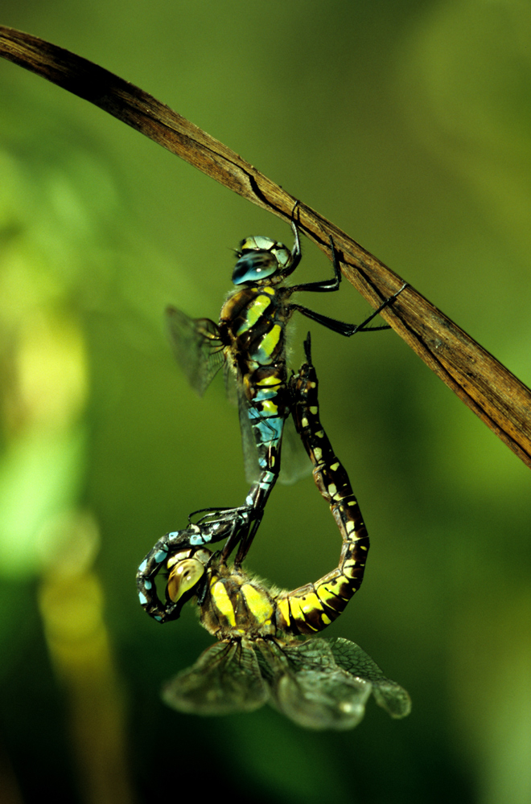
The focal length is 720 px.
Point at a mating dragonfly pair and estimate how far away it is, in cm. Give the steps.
Position in the image: (230, 590)
Endpoints: (250, 240), (286, 715)
Size in pixels = sqrt((286 - 250)^2 + (715 - 240)^2) = 476 px
Physical size ≈ 6.8 cm
Depth = focal length * physical size / size in pixels = 720 * 6.8 / 476 = 10.3 cm
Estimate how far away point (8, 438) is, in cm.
14.1
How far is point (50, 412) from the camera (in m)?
0.141
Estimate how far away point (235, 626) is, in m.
0.103
